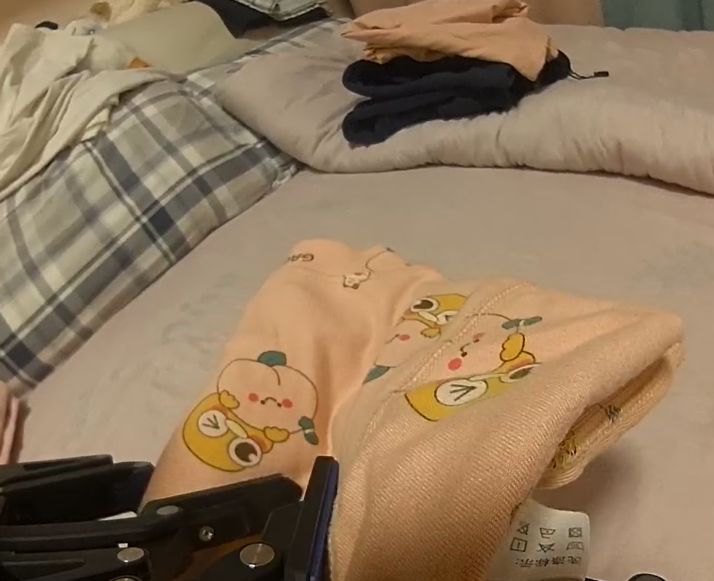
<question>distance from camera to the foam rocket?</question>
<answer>no foam rocket visible</answer>
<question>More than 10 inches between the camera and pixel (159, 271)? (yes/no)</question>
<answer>yes</answer>
